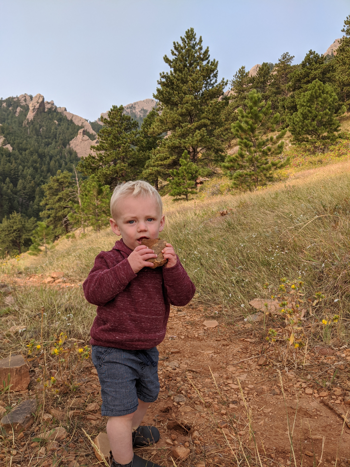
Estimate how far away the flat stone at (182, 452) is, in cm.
149.2
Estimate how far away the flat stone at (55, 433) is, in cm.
156.4
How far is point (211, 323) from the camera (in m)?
3.03
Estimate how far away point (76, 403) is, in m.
1.89
